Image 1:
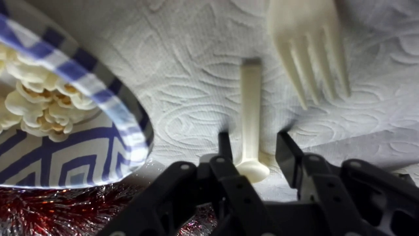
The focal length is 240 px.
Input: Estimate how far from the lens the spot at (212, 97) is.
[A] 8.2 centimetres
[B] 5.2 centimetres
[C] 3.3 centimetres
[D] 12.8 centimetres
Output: [D]
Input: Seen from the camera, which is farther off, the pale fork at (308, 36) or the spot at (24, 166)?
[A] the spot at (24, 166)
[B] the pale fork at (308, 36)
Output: [A]
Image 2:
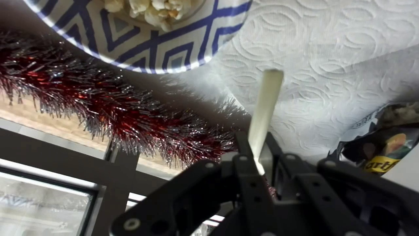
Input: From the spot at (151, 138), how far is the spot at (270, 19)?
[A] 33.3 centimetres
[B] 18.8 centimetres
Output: [B]
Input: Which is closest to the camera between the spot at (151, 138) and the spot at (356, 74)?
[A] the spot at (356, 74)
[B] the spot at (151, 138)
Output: [A]
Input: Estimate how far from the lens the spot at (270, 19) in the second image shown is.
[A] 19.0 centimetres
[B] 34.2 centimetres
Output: [A]
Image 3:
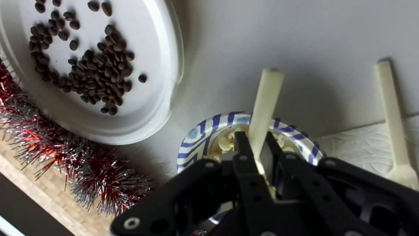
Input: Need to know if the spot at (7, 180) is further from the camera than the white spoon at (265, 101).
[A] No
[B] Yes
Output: [B]
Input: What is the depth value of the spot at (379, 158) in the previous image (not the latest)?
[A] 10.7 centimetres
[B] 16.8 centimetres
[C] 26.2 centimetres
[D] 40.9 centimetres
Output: [C]
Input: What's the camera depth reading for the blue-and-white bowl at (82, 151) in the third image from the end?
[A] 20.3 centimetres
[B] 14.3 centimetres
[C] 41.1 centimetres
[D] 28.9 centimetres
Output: [B]
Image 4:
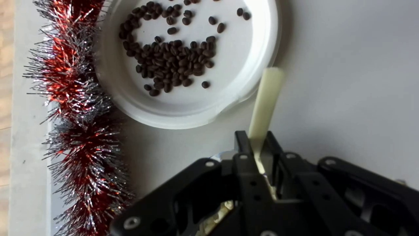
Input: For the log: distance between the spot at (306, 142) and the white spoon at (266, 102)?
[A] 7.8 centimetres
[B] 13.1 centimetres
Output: [B]
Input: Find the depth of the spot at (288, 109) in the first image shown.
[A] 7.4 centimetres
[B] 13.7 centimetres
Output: [B]
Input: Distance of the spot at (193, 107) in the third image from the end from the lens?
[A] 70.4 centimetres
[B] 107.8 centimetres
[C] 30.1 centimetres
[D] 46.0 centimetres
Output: [C]
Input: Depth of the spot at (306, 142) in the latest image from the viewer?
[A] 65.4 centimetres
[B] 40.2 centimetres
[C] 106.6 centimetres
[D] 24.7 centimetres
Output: [D]
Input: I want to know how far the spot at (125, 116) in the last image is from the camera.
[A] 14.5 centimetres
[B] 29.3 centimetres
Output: [B]
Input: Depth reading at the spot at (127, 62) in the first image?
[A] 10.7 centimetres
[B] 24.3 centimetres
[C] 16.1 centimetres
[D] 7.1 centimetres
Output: [A]
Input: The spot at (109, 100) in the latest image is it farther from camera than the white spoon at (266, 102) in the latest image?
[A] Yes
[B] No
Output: [A]
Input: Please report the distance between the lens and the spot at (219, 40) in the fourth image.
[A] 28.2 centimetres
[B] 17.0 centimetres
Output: [A]
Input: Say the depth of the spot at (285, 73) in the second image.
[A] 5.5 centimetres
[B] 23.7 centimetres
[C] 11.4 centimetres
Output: [B]
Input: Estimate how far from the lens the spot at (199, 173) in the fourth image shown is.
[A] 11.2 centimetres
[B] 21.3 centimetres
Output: [A]
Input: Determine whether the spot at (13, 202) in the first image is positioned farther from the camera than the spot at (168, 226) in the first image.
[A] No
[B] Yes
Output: [B]
